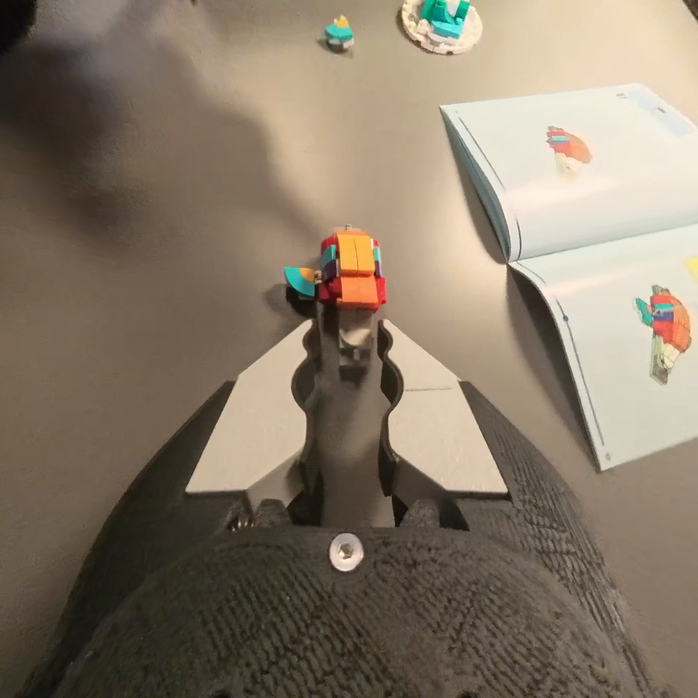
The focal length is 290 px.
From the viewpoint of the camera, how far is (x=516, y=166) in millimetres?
186

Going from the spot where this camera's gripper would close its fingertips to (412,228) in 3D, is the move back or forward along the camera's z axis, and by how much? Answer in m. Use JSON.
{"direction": "forward", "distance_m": 0.026}

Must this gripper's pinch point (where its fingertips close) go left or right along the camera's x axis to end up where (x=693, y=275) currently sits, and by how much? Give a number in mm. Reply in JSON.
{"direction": "right", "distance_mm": 199}

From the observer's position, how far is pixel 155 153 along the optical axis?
0.176 meters

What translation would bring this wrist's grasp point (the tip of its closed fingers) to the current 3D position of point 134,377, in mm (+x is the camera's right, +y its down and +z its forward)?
(-104, 27, -11)

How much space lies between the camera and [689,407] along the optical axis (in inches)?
6.27

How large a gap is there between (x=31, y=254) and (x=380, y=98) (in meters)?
0.232

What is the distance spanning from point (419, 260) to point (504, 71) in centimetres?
18.2

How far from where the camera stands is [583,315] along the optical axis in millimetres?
157

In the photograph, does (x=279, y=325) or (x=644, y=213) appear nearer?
(x=279, y=325)

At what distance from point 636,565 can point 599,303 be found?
0.130 m

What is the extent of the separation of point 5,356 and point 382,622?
0.651ft

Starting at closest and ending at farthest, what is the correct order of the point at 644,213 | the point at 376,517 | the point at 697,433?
the point at 376,517, the point at 697,433, the point at 644,213

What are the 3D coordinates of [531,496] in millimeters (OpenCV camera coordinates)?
(39, 31, 62)

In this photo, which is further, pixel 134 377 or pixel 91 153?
pixel 91 153

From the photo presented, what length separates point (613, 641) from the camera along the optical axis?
0.142ft

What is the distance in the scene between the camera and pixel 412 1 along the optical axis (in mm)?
226

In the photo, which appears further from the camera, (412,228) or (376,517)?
(412,228)

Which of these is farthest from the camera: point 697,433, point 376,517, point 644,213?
point 644,213

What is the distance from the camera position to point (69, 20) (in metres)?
0.196

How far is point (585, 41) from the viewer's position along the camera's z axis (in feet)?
0.789

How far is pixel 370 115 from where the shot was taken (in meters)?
0.199

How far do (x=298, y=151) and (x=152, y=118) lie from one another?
93 millimetres

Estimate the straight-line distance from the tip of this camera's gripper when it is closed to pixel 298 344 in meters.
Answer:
0.046

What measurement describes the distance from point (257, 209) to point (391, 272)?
0.087 metres

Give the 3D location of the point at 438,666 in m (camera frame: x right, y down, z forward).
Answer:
(0.012, 0.042, 0.039)

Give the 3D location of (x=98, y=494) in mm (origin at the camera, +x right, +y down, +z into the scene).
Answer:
(-110, 64, 129)
